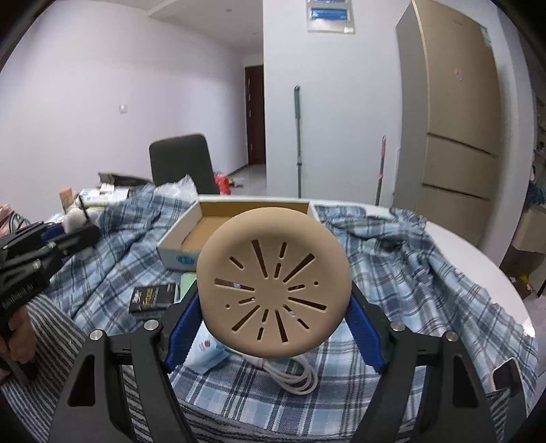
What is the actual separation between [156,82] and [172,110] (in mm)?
429

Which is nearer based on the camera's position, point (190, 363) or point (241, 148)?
point (190, 363)

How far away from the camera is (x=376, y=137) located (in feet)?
3.90

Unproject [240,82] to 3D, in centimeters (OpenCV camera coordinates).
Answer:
(-61.7, -280.7, 332.8)

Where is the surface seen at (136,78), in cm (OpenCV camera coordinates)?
(-130.7, -143.2, 130.5)

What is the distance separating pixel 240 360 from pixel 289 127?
1429mm

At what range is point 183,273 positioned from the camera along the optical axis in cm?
29.3

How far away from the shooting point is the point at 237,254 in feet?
0.31

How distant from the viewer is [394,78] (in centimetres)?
94.5

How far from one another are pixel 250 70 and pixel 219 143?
6.069 ft

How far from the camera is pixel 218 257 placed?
94 millimetres

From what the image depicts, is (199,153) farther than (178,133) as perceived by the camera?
No

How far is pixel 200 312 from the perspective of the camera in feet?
0.31

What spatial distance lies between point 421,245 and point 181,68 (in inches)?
112.96

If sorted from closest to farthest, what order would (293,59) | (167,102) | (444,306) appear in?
(444,306) < (293,59) < (167,102)

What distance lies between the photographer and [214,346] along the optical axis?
6.12 inches

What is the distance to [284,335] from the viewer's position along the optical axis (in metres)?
0.09
